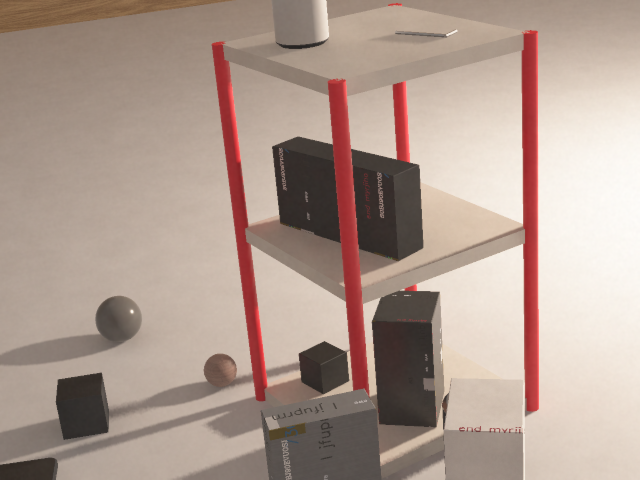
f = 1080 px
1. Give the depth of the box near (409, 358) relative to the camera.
1.12 m
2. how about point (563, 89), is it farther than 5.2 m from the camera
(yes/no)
no
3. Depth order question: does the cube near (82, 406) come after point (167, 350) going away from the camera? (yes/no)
no
